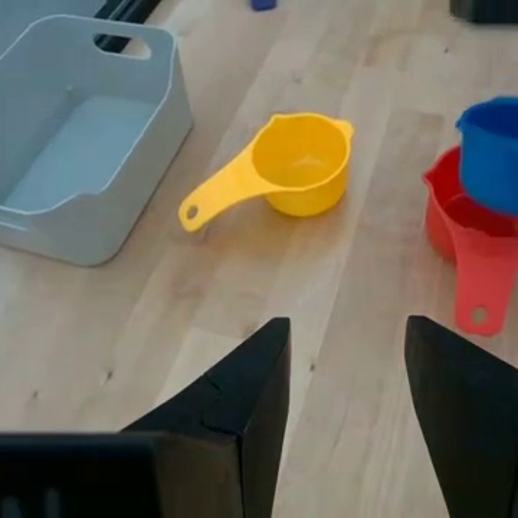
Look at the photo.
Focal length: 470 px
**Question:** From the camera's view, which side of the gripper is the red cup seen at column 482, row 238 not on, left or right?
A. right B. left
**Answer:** B. left

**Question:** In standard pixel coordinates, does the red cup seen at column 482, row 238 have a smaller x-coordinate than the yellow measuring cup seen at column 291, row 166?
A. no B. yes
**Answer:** A. no

